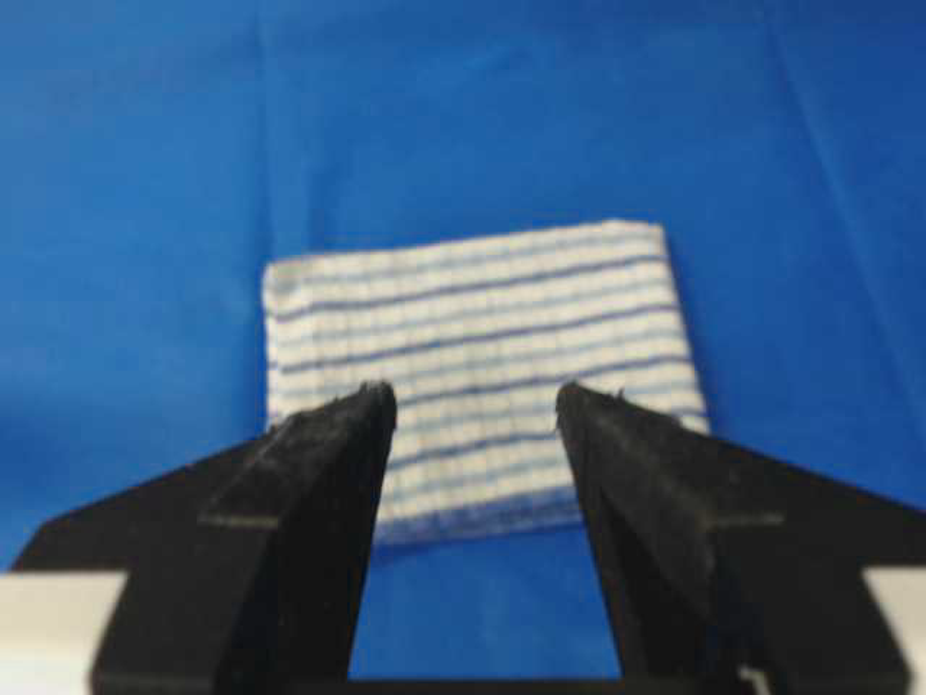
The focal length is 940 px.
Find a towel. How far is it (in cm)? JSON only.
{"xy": [478, 326], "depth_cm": 42.4}
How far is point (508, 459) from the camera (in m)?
0.392
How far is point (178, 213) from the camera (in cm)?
47.4
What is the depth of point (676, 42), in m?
0.516
